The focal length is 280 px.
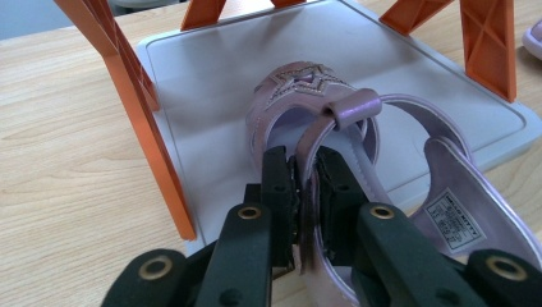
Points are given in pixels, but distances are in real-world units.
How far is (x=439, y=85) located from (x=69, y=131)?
288mm

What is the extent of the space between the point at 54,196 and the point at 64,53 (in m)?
0.191

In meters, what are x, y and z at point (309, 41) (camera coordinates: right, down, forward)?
(0.037, -0.107, 0.264)

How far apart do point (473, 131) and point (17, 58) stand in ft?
1.363

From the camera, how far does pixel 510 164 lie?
0.177m

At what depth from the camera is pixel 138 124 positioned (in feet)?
0.403

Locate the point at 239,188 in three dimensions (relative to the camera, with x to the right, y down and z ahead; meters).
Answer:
(-0.018, 0.020, 0.161)

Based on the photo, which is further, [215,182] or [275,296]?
[215,182]

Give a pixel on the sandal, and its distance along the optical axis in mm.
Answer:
[331,120], 81 mm

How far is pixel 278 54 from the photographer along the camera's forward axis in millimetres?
252

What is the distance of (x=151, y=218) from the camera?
6.36 inches

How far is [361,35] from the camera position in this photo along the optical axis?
268mm

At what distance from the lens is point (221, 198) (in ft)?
0.516

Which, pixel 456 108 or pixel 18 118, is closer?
pixel 456 108

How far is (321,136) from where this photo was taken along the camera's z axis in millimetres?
82

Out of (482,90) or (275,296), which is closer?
(275,296)

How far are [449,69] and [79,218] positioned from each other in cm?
28.8

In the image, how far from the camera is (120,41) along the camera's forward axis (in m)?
0.145
